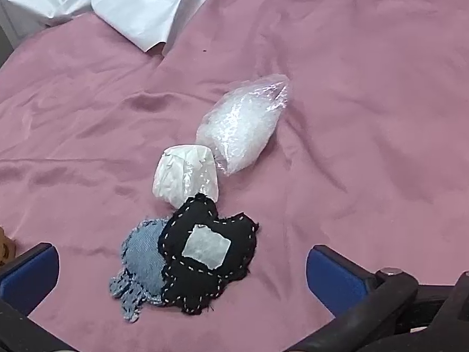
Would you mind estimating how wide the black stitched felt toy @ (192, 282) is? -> Approx. 0.058 metres
